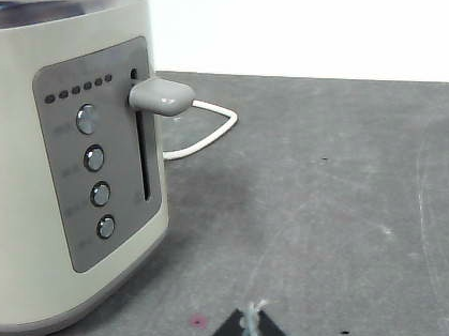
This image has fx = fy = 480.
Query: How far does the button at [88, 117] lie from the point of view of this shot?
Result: 23.7 cm
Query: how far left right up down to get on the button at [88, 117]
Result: 8.2 cm left; 3.6 cm up
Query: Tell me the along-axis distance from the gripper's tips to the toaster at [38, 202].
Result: 10.2 cm
